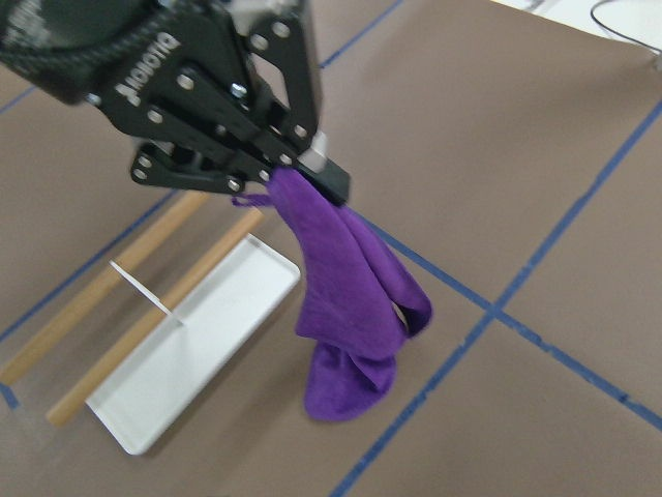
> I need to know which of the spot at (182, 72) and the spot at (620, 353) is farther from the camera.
The spot at (620, 353) is farther.
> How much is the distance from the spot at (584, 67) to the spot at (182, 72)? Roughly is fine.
Looks like 58 centimeters.
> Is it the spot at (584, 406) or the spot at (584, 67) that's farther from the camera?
The spot at (584, 67) lies farther out.
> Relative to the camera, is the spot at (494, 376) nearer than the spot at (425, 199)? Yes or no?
Yes.
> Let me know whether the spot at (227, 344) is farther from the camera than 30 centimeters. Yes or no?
Yes.
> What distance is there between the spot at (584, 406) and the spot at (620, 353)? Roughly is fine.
Approximately 6 centimeters.
